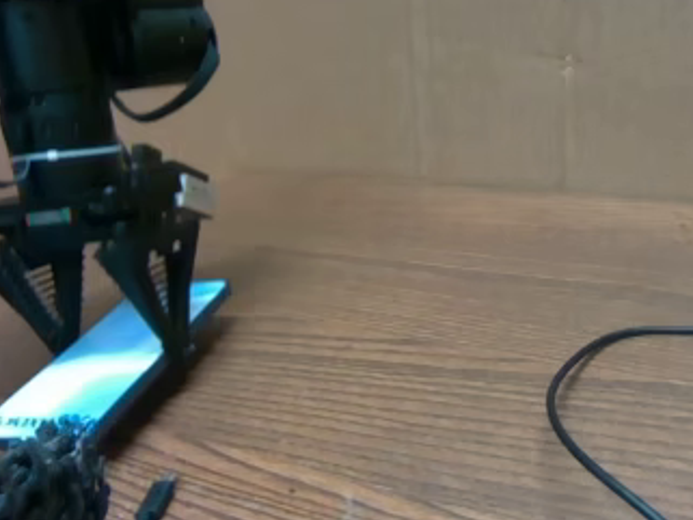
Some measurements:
Input: Depth-wise, how much farther is the spot at pixel (316, 91) than the spot at pixel (478, 518) (cm)? Return JSON.
Output: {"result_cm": 39.9}
Input: So how much further back is the spot at pixel (368, 197) than the spot at pixel (329, 480), then (cm)? Return JSON.
Output: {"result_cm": 31.8}
Input: Estimate the distance between the camera and the spot at pixel (219, 503). Use cm. Return JSON.
Output: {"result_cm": 35.9}
Input: which one closer to camera, the spot at pixel (480, 452) or the spot at pixel (504, 367)? Return JSON.
Output: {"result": "spot at pixel (480, 452)"}
Input: If I drew a straight line from the spot at pixel (478, 518) to the spot at pixel (504, 367), how long would it be (cm)? Return JSON.
Output: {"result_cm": 11.2}
